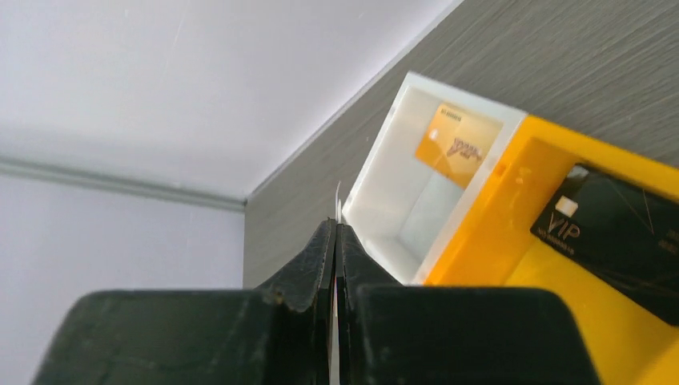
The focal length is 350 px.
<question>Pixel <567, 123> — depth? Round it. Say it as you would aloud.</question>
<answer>Twenty-six centimetres.</answer>
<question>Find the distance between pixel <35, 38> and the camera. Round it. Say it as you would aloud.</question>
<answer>Forty centimetres.</answer>
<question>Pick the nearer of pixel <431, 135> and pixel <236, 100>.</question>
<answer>Pixel <431, 135>.</answer>
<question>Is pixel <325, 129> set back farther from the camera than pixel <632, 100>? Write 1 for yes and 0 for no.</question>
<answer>1</answer>
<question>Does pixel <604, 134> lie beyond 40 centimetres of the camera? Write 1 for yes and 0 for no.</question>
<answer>0</answer>
